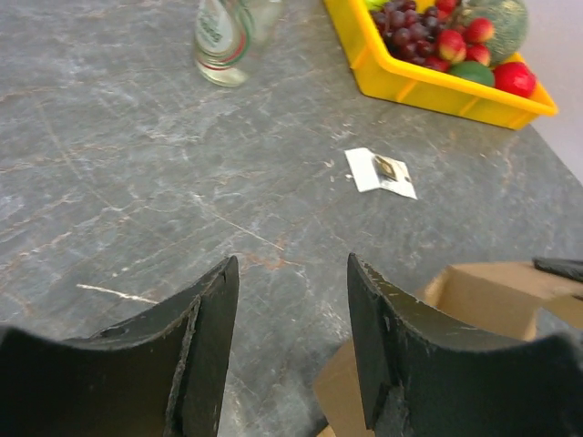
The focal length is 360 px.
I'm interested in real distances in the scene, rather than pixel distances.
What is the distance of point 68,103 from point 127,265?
0.14m

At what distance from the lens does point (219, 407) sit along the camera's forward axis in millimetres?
109

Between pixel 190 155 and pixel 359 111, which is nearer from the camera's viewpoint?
pixel 190 155

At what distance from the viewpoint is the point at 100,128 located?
0.27m

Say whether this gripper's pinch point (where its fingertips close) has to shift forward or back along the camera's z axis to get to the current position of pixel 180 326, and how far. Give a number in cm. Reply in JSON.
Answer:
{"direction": "back", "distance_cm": 7.1}

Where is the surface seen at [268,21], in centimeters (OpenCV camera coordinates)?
(-2.4, -16.8, 30.0)

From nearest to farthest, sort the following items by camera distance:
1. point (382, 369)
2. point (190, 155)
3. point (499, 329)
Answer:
point (382, 369) → point (499, 329) → point (190, 155)

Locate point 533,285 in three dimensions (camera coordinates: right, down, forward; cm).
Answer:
(11.3, 3.2, 16.9)

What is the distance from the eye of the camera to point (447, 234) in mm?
391

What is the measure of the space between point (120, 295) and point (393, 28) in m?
0.43

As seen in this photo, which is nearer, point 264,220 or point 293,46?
point 264,220

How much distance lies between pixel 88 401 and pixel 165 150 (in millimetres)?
265

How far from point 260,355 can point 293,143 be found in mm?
204

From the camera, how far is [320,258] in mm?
302

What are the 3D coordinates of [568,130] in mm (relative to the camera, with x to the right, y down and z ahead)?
(490, -160, 637)

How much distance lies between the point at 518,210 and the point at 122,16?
52.6 cm

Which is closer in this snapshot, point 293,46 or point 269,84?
point 269,84

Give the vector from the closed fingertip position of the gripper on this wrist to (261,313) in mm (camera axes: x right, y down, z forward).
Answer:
(-23, 48, 108)

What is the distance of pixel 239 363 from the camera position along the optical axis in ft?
0.77

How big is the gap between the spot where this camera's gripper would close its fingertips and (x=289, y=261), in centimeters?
13.9

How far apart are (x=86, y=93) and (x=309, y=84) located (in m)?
0.23

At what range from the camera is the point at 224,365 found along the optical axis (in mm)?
116

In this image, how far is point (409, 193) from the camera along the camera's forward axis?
1.299 feet

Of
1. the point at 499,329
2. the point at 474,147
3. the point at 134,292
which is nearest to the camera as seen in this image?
the point at 499,329

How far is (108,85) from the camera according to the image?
0.29 meters

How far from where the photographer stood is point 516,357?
0.129 feet

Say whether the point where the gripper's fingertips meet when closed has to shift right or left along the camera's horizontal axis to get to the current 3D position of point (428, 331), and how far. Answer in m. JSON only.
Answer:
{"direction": "right", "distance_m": 0.029}
